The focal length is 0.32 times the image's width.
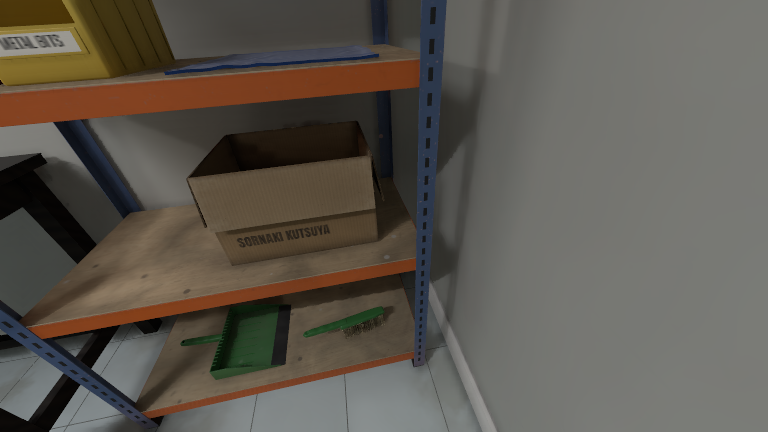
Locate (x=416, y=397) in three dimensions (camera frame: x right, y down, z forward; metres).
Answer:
(0.105, 0.587, 0.887)

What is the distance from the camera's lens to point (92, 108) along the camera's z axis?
0.381m

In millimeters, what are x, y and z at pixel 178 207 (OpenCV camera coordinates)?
(-695, -29, 927)

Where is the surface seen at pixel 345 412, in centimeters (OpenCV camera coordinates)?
(-12.1, 61.8, 86.3)

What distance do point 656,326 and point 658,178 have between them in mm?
158

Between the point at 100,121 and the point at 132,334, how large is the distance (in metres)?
0.871

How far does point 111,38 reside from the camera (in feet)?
1.361

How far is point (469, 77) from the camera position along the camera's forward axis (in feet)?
1.954

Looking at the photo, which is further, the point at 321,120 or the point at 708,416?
the point at 321,120

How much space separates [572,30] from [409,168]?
72.1 centimetres

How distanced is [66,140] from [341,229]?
2.597 ft

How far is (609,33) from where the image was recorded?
0.965ft

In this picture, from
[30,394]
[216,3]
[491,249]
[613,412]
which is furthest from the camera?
[30,394]

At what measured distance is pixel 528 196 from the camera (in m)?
0.465

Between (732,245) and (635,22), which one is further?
(635,22)

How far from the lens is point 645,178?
28.1 centimetres

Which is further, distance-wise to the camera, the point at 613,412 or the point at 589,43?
the point at 613,412

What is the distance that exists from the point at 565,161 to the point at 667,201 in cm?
13.0

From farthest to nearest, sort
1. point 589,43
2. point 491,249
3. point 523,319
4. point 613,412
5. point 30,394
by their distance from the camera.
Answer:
point 30,394 → point 491,249 → point 523,319 → point 613,412 → point 589,43

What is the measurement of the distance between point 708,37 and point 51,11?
2.993 feet

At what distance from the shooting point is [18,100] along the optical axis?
1.186ft

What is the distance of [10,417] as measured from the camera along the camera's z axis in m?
0.642

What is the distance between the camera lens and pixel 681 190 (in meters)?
0.253
